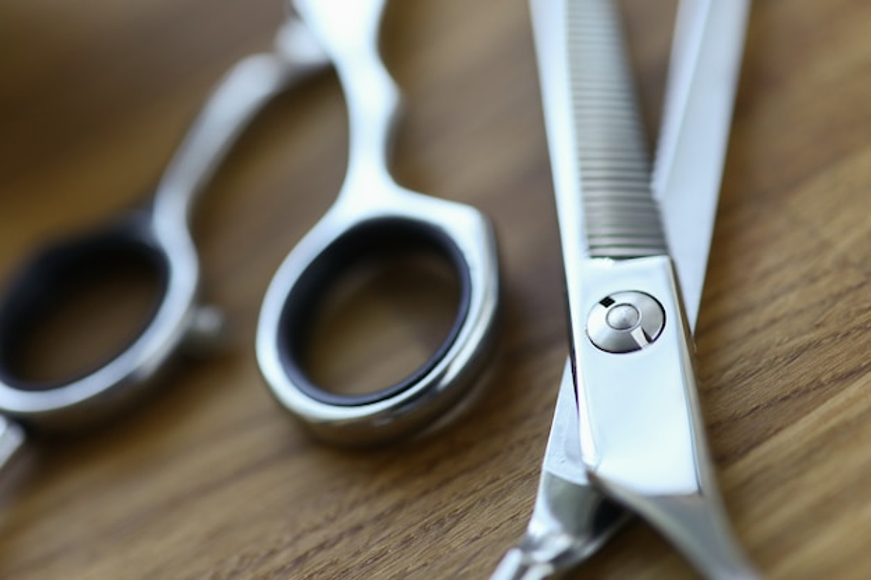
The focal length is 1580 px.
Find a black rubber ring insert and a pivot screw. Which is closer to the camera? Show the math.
Black rubber ring insert: pixel (341, 264), depth ~ 19.6 cm
Pivot screw: pixel (625, 321), depth ~ 17.2 cm
Comparison: 17.2 < 19.6
Closer to the camera: pivot screw
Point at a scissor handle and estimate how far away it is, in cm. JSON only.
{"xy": [336, 260], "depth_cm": 19.5}
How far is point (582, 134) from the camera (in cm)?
19.0
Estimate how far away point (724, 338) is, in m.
0.180
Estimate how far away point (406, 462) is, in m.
0.185
